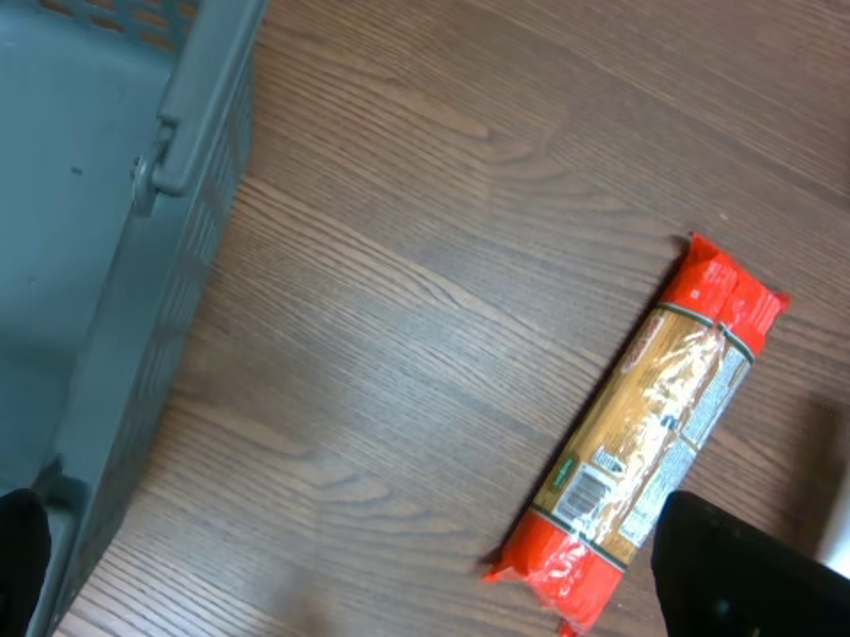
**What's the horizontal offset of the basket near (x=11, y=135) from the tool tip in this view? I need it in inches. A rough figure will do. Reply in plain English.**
The left-right offset of the basket near (x=11, y=135) with respect to the end effector is 9 inches left.

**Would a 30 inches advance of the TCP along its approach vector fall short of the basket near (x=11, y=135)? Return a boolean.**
False

